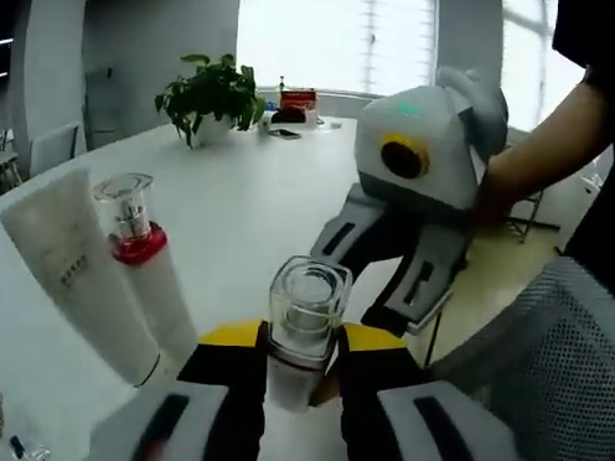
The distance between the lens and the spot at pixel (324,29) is 174.4 cm.
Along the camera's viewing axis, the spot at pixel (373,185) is 15.6 cm out.
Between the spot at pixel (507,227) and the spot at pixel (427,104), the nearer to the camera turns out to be the spot at pixel (427,104).
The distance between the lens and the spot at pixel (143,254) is 14.1 cm.
